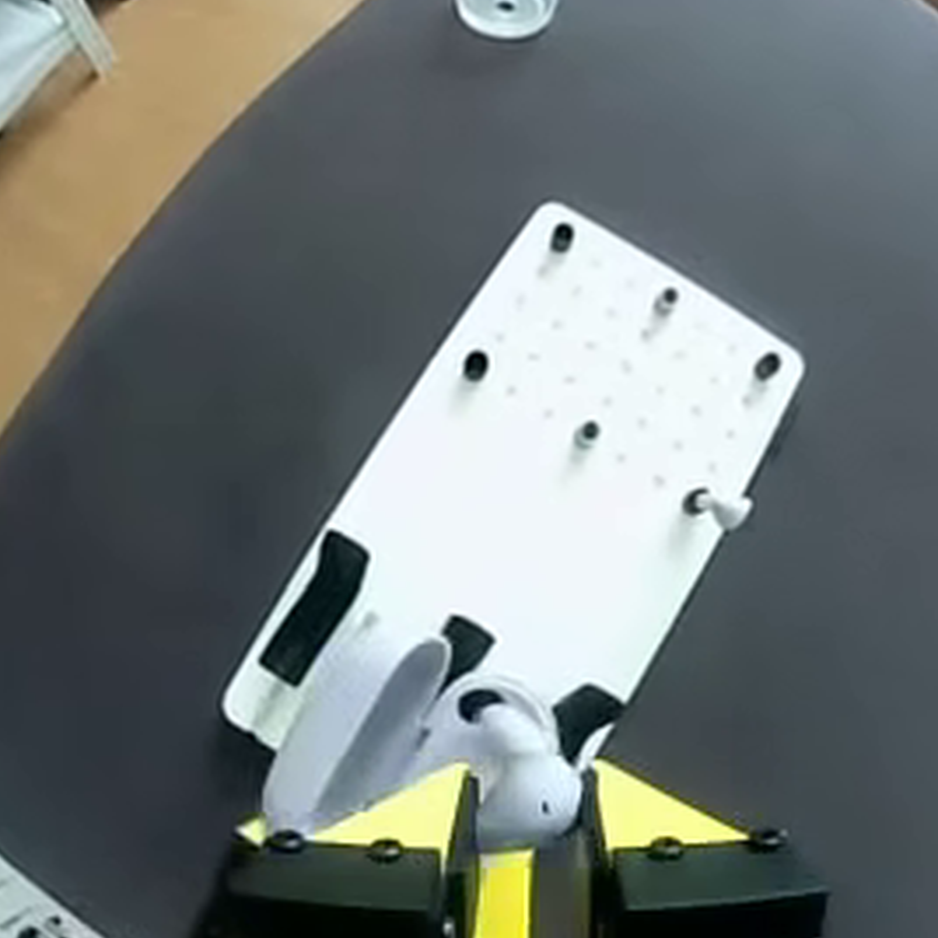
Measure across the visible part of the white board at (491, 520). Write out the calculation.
True size ≈ 15.7 cm
Endpoints: (380, 444), (663, 638)
Size in pixels = sqrt((663 - 380)^2 + (638 - 444)^2) = 343 px
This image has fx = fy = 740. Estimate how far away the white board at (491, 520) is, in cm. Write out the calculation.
Distance = focal length * true size / size in pixels = 740 * 15.7 / 343 = 33.9 cm
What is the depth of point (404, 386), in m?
0.338
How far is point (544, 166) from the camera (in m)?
0.362
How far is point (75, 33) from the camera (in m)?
0.946
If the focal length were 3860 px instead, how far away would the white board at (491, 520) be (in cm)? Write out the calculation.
Distance = focal length * true size / size in pixels = 3860 * 15.7 / 343 = 176.7 cm
